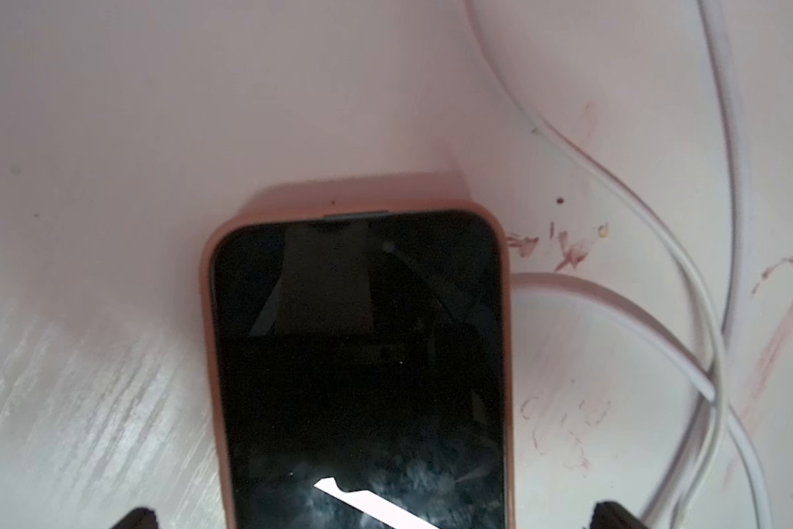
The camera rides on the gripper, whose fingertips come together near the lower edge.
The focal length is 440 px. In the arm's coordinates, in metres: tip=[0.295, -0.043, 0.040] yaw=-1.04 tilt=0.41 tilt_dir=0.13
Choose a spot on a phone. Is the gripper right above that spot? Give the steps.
Phone: at (360, 312)
Where the gripper would land: (363, 479)
Gap right in the image ≈ -0.001 m
Gap up in the image ≈ 0.040 m
Image right, in the arm's axes = (cos(yaw), sin(yaw)) = (cos(-1.04), sin(-1.04)) = (0.506, -0.862)
Image up, in the arm's axes = (-sin(yaw), cos(yaw)) = (0.862, 0.506)
Move = gap right × image right + gap up × image up = -0.001 × (0.506, -0.862) + 0.040 × (0.862, 0.506) = (0.034, 0.021) m
Target = tip + move = (0.295, -0.043) + (0.034, 0.021) = (0.329, -0.022) m
Length of the move = √(0.034² + 0.021²) = 0.040 m
Lined up (within 0.02 m)? 0.040 ≥ 0.02, so no
